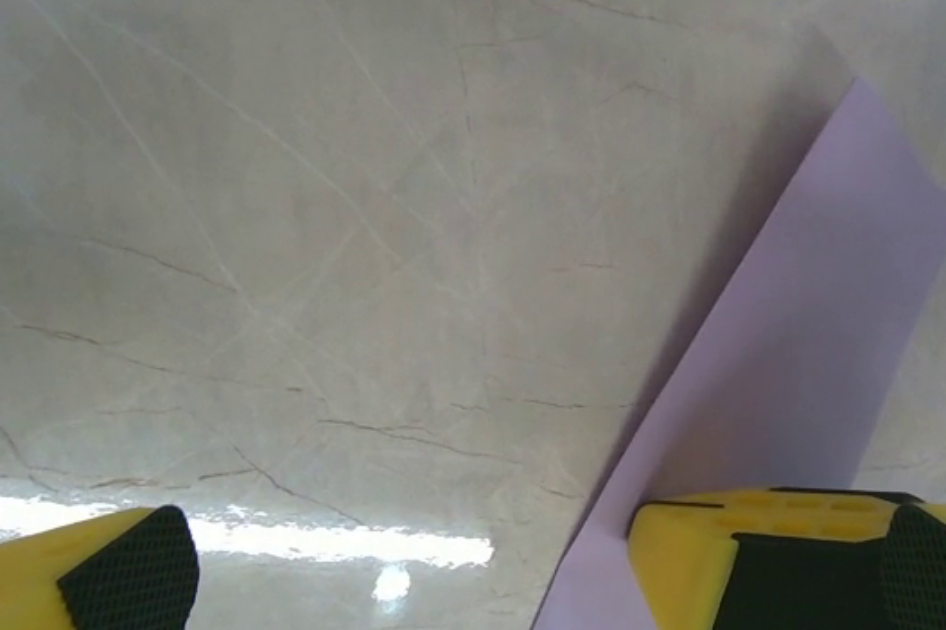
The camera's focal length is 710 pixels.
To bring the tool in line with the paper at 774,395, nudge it right.
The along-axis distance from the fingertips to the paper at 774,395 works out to 0.10 metres.
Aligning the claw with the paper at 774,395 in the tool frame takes 0.07 metres right and 0.05 metres down.
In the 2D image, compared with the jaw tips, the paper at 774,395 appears higher.
